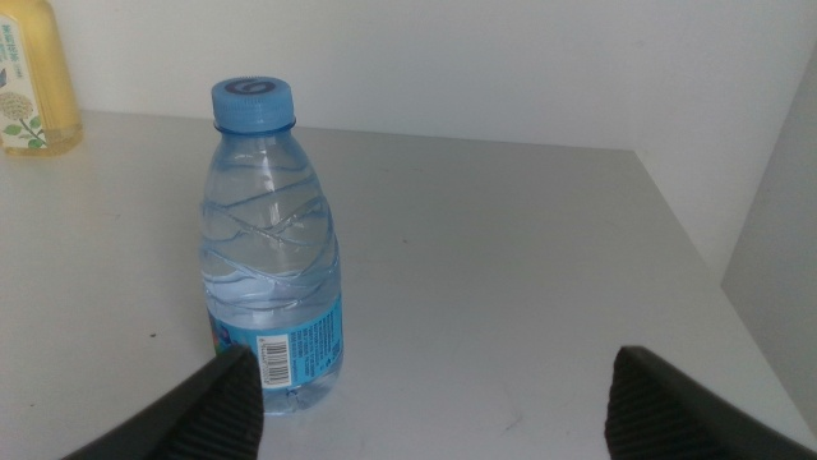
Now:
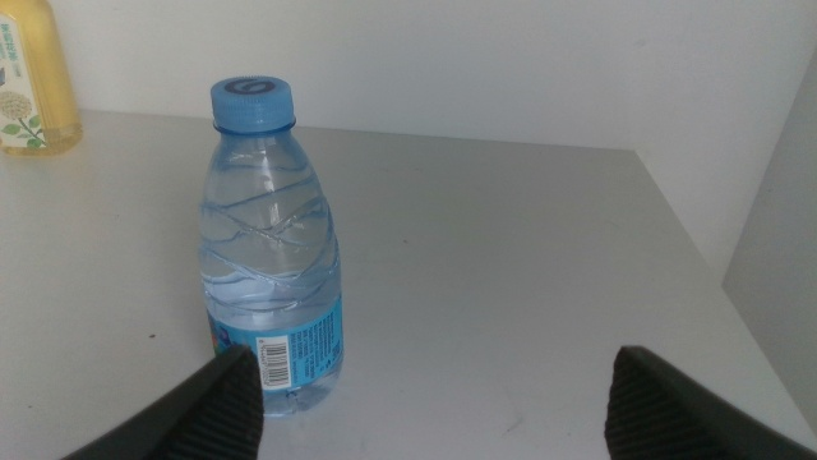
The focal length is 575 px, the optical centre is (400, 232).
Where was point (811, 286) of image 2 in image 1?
[810, 286]
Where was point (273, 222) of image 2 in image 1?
[274, 222]
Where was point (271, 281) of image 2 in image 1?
[271, 280]
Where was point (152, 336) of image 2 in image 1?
[153, 336]
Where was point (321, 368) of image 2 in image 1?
[321, 367]
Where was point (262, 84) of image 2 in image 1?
[262, 85]
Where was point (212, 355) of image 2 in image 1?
[213, 355]
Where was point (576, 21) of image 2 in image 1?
[575, 21]
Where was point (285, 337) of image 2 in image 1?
[285, 336]
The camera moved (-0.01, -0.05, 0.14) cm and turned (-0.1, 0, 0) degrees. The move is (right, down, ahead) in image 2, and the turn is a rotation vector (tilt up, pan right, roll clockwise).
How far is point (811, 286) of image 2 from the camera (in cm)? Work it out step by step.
Same point in image 1: (810, 286)
Lens distortion: small
Corrected for the turn = (810, 286) rotated by (0.1, 0, 0) degrees = (810, 285)
Shift in x = 810 - 811 = -1 px, too small to triangulate
Depth by eye ~ 56.6 cm
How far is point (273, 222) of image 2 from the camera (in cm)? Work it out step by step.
Same point in image 1: (274, 222)
Lens distortion: small
Corrected for the turn = (274, 222) rotated by (0.1, 0, 0) degrees = (274, 221)
Shift in x = 274 - 273 = 1 px, too small to triangulate
Depth by eye ~ 23.8 cm
